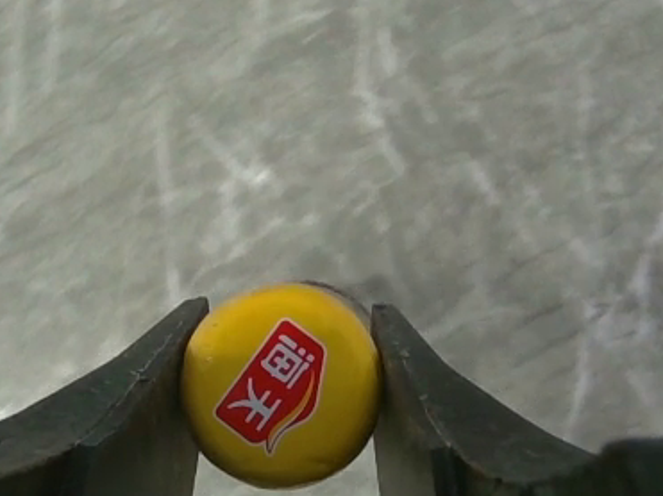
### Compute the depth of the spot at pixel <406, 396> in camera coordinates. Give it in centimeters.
9.6 centimeters.

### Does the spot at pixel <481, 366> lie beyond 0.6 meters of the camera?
No.

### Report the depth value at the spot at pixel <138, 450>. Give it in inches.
3.4 inches.

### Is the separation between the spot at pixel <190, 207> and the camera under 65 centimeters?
Yes.

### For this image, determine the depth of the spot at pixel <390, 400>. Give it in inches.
3.7 inches.

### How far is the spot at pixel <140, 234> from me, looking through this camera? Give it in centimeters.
30.6 centimeters.

